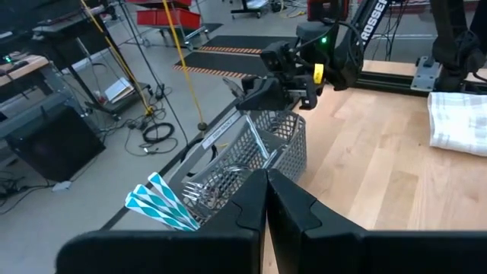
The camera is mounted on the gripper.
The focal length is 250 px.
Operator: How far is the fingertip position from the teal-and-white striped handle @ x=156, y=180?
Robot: Distance is 251 millimetres.
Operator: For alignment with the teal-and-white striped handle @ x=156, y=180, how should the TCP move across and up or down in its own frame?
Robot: Move 128 millimetres left and 105 millimetres down.
